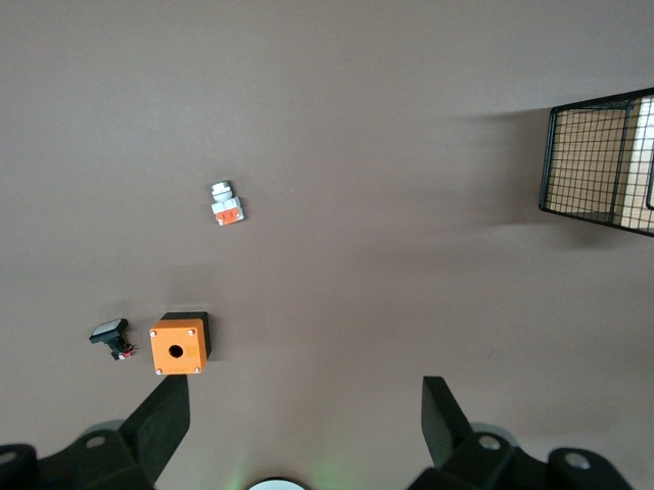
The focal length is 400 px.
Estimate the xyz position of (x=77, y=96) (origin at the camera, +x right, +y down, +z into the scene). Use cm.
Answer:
(-36.5, -22.1, 56.6)

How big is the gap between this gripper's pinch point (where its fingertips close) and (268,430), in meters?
0.61

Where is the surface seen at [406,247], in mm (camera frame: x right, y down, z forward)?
(122, -3, 639)

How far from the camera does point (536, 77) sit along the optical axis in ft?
1.92

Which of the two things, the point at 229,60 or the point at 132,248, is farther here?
the point at 132,248

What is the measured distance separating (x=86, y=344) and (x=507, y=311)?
71.1 centimetres

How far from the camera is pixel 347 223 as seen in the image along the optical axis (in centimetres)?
62.6

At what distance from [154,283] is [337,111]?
395mm

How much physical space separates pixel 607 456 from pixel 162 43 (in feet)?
3.44

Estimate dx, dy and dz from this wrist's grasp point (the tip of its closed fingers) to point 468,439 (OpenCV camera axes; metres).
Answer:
(0.048, -0.010, -0.056)

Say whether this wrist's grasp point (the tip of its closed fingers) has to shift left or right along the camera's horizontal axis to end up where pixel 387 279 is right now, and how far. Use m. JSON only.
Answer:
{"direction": "right", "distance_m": 0.105}

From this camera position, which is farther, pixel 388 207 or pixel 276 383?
pixel 276 383

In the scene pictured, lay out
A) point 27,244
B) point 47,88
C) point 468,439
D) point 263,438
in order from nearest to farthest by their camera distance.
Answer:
point 468,439 → point 47,88 → point 27,244 → point 263,438

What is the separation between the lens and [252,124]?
1.921 ft

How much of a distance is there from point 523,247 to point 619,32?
34.0 cm

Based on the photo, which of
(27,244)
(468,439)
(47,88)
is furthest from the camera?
(27,244)

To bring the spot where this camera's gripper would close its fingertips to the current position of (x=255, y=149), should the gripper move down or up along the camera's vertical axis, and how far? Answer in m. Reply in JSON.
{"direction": "up", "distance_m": 0.212}

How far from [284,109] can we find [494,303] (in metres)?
0.46

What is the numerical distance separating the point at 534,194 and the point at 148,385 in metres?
0.72

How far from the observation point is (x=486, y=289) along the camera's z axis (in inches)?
26.04

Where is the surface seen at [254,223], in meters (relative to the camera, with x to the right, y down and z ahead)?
(-0.118, -0.041, 0.620)

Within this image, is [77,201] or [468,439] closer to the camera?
[468,439]

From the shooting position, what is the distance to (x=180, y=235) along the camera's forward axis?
62.0cm

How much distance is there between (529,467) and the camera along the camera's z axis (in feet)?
0.33

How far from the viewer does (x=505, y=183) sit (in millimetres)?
622

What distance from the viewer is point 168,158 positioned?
59.2 centimetres

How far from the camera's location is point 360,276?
64.7cm
